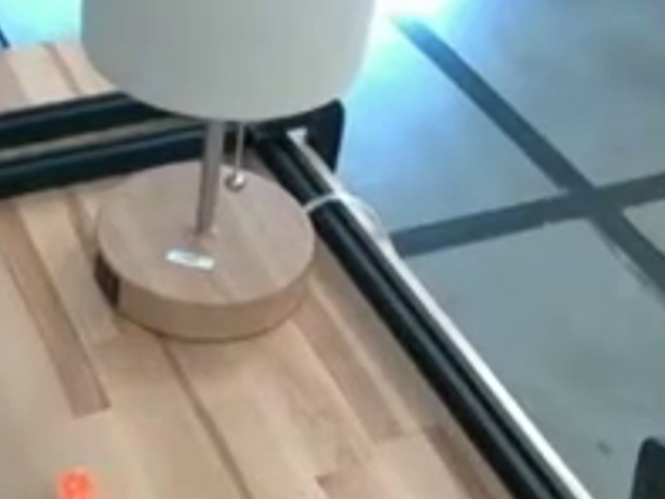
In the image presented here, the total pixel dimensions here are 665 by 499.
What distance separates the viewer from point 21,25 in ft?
8.167

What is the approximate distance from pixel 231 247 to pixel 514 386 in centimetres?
126.2

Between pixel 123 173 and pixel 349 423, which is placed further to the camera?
pixel 123 173

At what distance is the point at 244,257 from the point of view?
2.262 feet

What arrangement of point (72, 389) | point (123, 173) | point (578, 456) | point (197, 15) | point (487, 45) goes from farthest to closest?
1. point (487, 45)
2. point (578, 456)
3. point (123, 173)
4. point (72, 389)
5. point (197, 15)

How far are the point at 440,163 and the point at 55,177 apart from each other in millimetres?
1641

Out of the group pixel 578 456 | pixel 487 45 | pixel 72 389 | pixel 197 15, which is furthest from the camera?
pixel 487 45

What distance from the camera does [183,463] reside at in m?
0.599

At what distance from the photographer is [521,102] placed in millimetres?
2562

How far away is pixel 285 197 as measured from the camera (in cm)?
73.9

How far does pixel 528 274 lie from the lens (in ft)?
6.915

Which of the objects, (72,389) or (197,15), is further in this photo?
(72,389)

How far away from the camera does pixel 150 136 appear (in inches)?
31.46

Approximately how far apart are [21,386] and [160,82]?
0.198 meters

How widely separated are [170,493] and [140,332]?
0.123 m

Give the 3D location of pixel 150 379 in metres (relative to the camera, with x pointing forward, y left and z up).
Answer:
(0.643, 0.109, -0.077)

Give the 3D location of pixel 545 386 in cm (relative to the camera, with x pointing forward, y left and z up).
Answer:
(189.4, -34.3, -22.9)

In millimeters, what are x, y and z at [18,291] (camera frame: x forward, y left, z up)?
(680, 200, -26)

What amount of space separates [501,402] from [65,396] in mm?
252

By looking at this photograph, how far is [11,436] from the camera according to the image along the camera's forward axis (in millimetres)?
593

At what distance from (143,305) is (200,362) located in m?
0.049

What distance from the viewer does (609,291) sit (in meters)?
2.108
